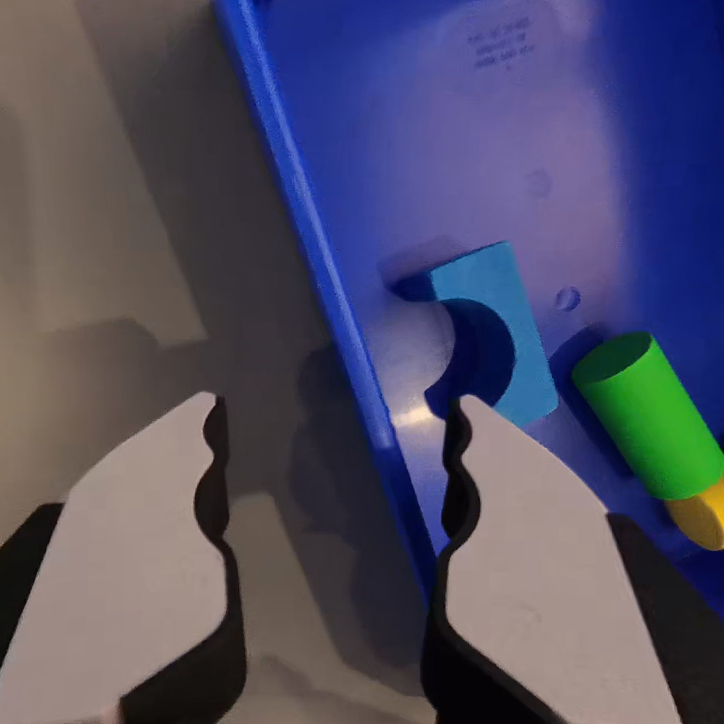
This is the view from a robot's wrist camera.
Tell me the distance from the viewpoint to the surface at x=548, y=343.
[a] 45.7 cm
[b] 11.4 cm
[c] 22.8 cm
[c] 22.8 cm

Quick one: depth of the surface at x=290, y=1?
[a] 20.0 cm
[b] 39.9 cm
[a] 20.0 cm

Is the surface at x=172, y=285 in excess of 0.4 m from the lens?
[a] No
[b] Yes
[a] No

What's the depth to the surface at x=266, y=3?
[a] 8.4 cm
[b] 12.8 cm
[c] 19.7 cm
[c] 19.7 cm

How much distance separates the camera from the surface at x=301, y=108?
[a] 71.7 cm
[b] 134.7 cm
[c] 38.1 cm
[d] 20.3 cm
[d] 20.3 cm

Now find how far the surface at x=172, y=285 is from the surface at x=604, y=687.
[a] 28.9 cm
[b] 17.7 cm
[b] 17.7 cm

